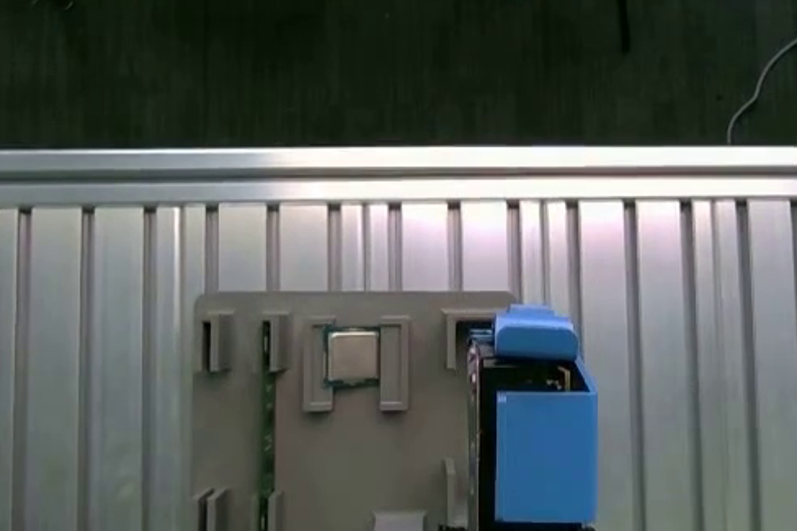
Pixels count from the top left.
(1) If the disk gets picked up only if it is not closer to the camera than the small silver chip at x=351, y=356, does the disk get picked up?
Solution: no
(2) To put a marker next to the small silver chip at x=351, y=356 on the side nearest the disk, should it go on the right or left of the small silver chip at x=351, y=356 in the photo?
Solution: right
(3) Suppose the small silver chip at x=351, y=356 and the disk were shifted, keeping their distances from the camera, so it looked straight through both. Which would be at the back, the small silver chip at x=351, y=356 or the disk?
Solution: the small silver chip
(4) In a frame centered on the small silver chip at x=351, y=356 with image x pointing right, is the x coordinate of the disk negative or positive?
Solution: positive
